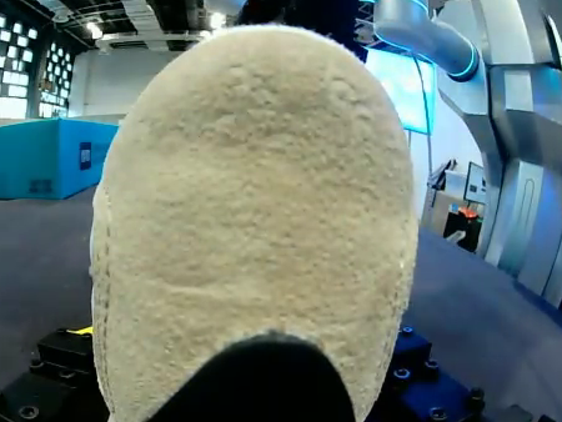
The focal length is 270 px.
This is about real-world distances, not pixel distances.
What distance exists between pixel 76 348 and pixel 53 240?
224mm

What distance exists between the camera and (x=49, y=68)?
356.7cm

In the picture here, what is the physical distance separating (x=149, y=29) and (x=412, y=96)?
546.3 cm

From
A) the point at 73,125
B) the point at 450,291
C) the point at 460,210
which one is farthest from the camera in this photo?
the point at 460,210

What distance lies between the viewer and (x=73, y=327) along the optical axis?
0.339 ft

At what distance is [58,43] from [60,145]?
6774mm

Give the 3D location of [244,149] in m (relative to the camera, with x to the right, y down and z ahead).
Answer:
(-0.006, -0.010, 0.043)

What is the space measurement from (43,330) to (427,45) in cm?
70.4

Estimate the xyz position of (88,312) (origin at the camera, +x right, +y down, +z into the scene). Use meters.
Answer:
(-0.115, 0.063, 0.120)

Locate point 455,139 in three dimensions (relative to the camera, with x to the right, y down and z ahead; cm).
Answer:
(210.3, -83.9, 255.7)

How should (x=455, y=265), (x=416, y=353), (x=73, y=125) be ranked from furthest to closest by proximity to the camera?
(x=73, y=125) > (x=455, y=265) > (x=416, y=353)

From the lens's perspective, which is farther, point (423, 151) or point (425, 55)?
point (423, 151)

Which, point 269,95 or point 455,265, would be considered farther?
point 455,265

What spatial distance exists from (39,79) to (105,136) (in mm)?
6177

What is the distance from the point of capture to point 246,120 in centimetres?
4.3

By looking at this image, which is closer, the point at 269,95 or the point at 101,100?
the point at 269,95

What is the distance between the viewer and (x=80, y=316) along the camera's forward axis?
0.375 ft

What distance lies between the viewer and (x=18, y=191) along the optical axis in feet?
0.931

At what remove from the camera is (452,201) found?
244.1 cm

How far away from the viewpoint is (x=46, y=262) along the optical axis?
6.08 inches

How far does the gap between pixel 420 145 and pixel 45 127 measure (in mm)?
3542

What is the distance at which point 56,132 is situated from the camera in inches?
11.36

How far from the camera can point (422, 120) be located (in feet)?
6.120
